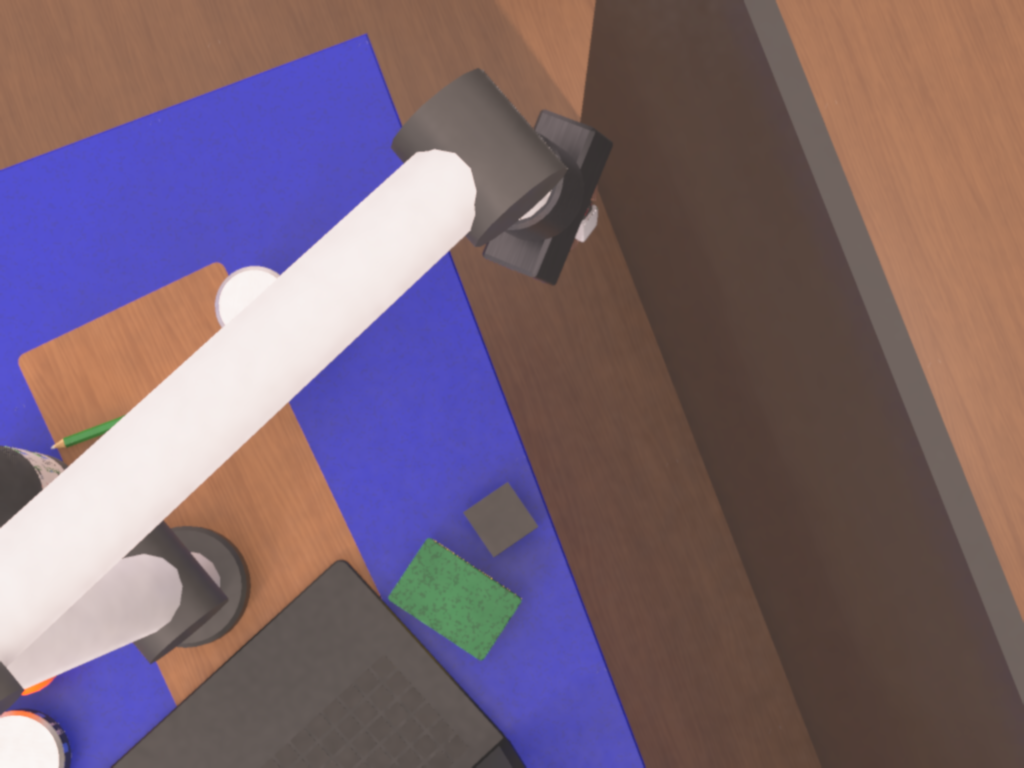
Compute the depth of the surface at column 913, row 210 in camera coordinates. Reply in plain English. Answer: About 2.73 meters from the camera.
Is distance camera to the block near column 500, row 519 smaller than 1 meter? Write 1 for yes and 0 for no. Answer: 0
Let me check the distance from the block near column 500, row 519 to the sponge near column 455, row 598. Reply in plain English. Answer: About 0.08 meters apart.
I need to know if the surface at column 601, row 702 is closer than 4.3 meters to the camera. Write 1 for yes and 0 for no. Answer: 1
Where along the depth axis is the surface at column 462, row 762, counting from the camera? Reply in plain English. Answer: I'd estimate 1.76 meters.
